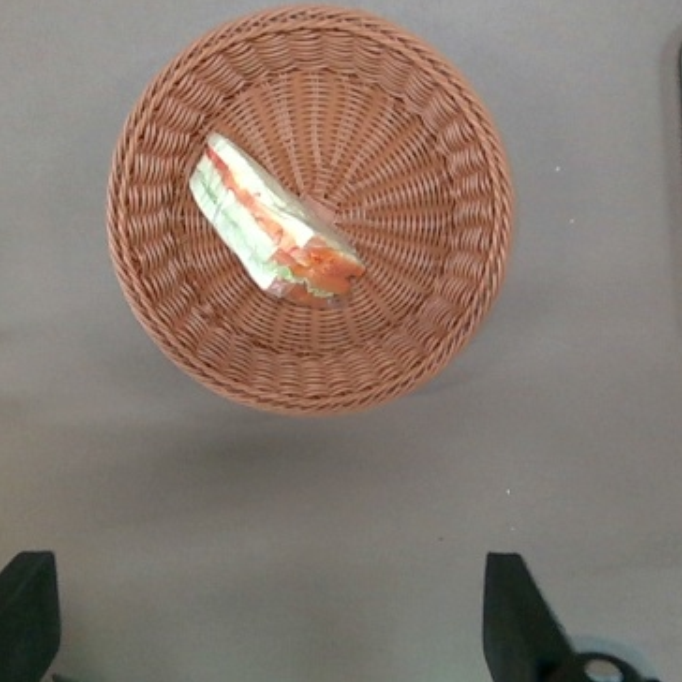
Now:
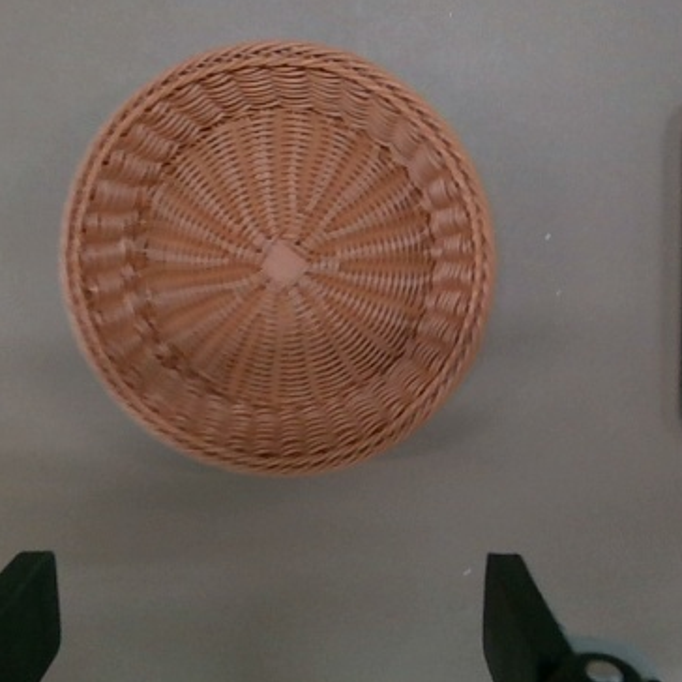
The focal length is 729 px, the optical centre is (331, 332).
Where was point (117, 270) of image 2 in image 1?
[159, 239]
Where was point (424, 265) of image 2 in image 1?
[445, 206]
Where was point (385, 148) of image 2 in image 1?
[399, 100]
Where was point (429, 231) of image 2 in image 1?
[447, 173]
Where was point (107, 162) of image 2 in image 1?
[143, 136]
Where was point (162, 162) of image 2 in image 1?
[190, 132]
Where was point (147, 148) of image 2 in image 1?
[177, 121]
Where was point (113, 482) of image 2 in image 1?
[171, 440]
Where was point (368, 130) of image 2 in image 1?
[381, 83]
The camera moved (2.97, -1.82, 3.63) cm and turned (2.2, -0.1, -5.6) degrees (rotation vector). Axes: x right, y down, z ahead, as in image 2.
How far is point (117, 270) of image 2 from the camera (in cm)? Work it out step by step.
Same point in image 1: (159, 239)
Lens distortion: small
With the camera's turn undone = (159, 239) rotated by (-2.2, 0.1, 5.6) degrees = (170, 251)
Parallax in x = 170 - 117 = 53 px
Pixels from centre = 170 - 331 = -161 px
Depth = (focal length * move right - pixels from centre * move ahead) / parallax = (729 * 2.97 - (-161) * 3.63) / 53 = (2165.13 - (-584.43)) / 53 = 2749.56 / 53 = 51.9 cm
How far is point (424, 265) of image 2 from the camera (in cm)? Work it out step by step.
Same point in image 1: (445, 206)
Lens distortion: small
With the camera's turn undone = (445, 206) rotated by (-2.2, 0.1, 5.6) degrees = (456, 246)
Parallax in x = 456 - 424 = 32 px
Pixels from centre = 456 - 331 = 125 px
Depth = (focal length * move right - pixels from centre * move ahead) / parallax = (729 * 2.97 - 125 * 3.63) / 32 = (2165.13 - 453.75) / 32 = 1711.38 / 32 = 53.5 cm
